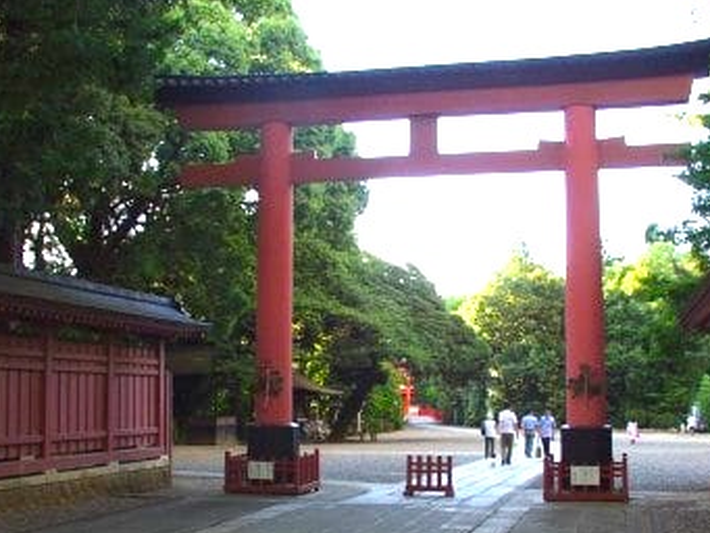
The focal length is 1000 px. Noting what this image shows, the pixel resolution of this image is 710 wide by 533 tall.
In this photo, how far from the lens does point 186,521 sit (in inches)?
547

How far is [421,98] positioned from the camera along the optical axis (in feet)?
59.1

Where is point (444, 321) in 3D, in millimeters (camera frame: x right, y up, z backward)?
(3779, -2342, -42063)

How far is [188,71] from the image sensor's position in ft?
78.5

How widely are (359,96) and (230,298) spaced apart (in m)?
12.4

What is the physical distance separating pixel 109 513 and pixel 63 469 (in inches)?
63.5

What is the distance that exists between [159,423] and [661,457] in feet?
61.5

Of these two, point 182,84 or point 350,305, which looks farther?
point 350,305

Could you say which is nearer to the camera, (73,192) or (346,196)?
(73,192)

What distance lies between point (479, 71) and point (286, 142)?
3807mm

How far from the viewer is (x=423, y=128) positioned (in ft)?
59.2

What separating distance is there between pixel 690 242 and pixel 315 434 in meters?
28.2

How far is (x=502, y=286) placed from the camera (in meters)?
61.5

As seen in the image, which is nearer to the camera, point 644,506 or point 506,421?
point 644,506

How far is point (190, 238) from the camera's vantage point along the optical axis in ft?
79.4

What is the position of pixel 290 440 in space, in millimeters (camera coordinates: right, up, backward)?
(-1172, -3151, -17914)

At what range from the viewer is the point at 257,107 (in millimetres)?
18894

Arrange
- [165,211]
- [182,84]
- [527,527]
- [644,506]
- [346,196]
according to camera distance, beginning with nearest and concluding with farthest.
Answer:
[527,527]
[644,506]
[182,84]
[165,211]
[346,196]

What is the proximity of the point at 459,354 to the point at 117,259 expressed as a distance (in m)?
20.1

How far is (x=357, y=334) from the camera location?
39.4 meters

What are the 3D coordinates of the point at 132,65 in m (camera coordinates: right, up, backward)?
(-2.87, 2.58, -13.16)

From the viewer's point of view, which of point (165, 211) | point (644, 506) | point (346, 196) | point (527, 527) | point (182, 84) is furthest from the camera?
point (346, 196)

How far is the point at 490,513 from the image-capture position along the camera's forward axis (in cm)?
1516
